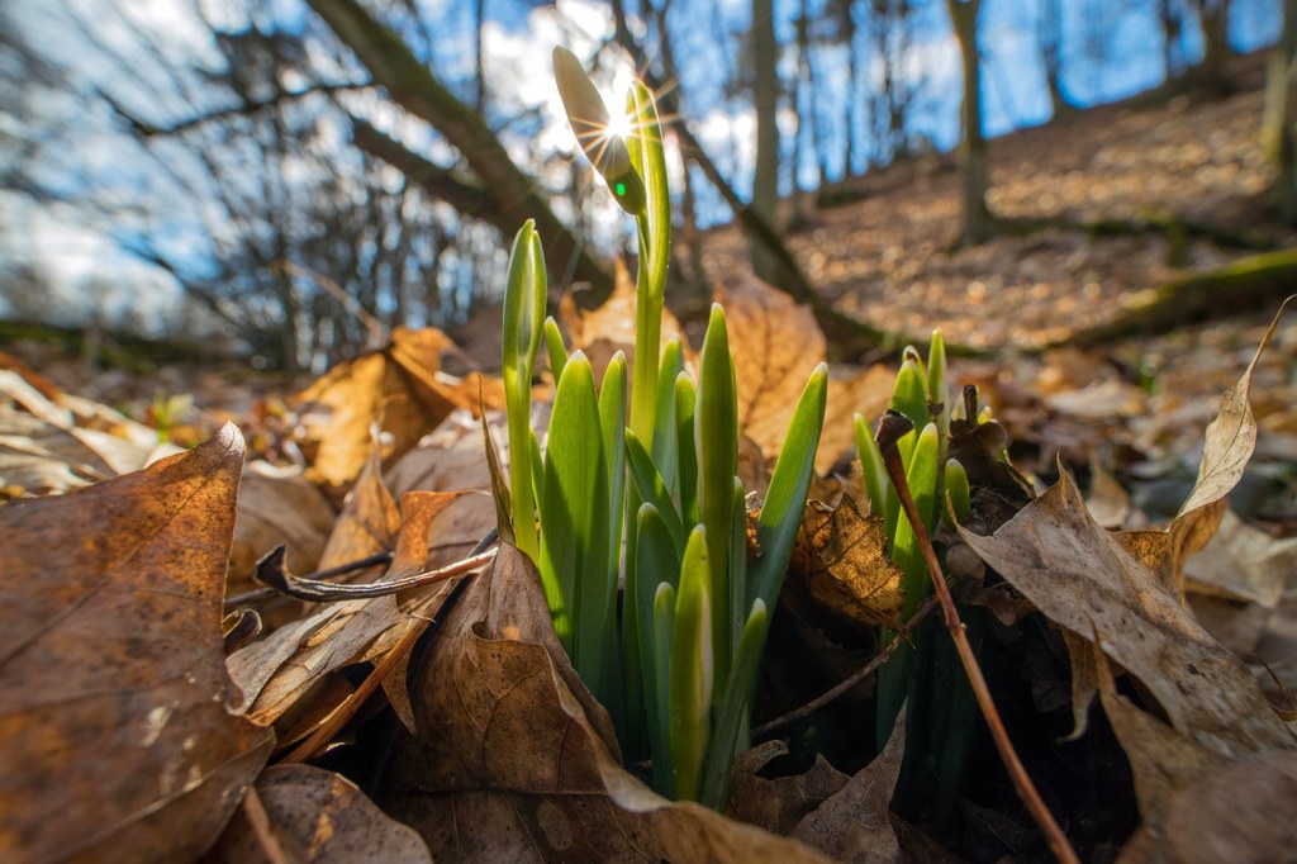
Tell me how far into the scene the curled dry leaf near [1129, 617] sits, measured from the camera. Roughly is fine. ~14 cm
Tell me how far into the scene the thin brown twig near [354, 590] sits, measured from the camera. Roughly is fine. ~15 cm
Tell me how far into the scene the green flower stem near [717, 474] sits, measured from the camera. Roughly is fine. ~13 cm
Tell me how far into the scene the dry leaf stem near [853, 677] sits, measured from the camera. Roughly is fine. ~14 cm
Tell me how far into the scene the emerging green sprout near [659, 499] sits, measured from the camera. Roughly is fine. ~14 cm
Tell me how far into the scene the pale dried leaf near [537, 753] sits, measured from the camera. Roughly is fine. ~14 cm
